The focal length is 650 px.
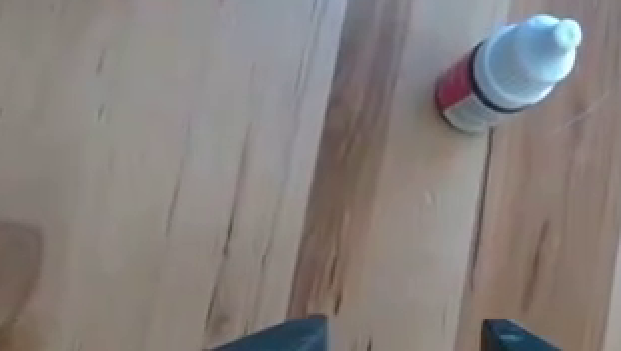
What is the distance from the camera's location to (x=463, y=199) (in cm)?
17.1

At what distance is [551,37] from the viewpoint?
130mm

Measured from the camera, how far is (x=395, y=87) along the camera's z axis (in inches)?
6.76

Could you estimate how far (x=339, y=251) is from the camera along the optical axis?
0.534 ft

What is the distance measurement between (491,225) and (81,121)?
10.6 cm

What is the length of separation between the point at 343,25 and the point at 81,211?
0.262ft

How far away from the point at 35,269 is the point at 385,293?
0.083m

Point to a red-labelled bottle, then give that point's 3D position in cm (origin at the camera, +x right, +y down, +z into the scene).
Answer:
[501, 71], at (4.2, -2.2, 14.0)

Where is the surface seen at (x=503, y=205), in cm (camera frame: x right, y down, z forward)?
(5.2, 0.8, 17.3)

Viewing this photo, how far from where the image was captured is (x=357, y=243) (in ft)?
0.537

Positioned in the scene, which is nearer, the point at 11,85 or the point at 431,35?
the point at 11,85

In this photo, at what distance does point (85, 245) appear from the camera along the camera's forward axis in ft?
0.500

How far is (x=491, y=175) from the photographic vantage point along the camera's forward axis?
17.3cm

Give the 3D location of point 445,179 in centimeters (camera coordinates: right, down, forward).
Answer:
(3.6, 0.1, 17.1)

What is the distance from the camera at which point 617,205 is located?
179 mm

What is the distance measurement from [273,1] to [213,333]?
84 mm

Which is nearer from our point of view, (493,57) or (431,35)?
(493,57)
